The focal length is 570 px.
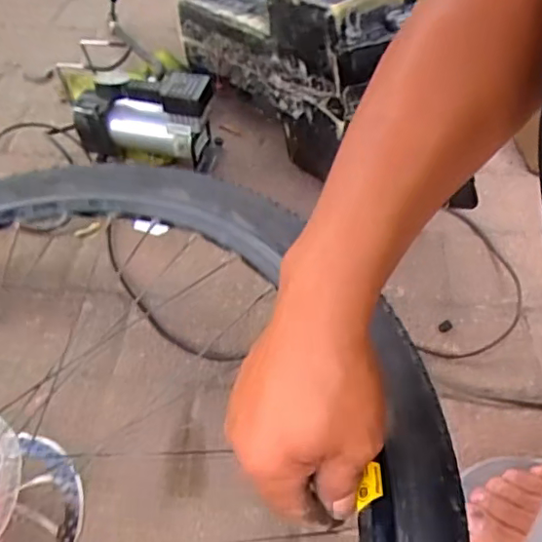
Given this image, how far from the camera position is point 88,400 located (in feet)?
1.73

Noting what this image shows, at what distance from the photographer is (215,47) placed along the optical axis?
2.334 feet

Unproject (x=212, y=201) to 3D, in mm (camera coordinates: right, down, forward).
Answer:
(-52, -61, 504)

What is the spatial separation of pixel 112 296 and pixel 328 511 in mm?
347

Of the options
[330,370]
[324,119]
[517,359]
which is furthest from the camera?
[324,119]

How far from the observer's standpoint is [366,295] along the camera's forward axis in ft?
0.91

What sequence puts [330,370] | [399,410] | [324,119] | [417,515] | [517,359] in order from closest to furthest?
[330,370] → [417,515] → [399,410] → [517,359] → [324,119]

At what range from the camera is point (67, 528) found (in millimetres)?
410

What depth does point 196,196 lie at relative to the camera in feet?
1.68

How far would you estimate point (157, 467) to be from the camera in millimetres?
490

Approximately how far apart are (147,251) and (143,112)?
16.7 cm

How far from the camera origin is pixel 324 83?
1.869 feet

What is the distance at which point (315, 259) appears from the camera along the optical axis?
27.4 centimetres

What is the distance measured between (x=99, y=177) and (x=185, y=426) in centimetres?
25.0

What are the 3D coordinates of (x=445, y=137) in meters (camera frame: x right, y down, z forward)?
(0.086, -0.065, 0.281)

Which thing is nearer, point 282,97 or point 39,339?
point 39,339

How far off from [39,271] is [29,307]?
48 mm

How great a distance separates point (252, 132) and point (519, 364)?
412mm

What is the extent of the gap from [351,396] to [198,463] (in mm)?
262

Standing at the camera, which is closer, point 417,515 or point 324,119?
point 417,515

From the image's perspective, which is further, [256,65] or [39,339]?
[256,65]

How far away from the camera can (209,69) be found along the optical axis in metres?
0.75

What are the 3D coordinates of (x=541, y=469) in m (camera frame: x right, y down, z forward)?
(0.210, 0.154, 0.446)
